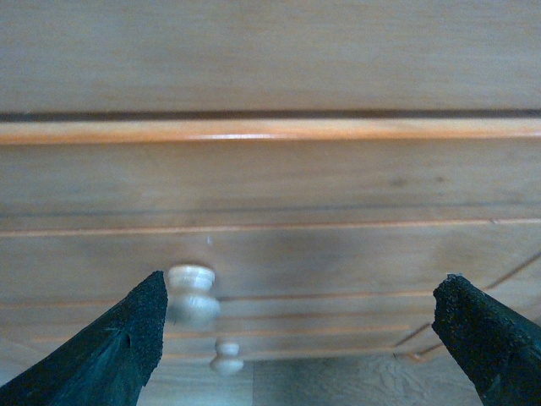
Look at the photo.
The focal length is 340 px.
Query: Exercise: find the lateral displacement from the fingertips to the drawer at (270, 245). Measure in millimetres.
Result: 8 mm to the left
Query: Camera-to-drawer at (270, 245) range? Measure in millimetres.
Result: about 118 mm
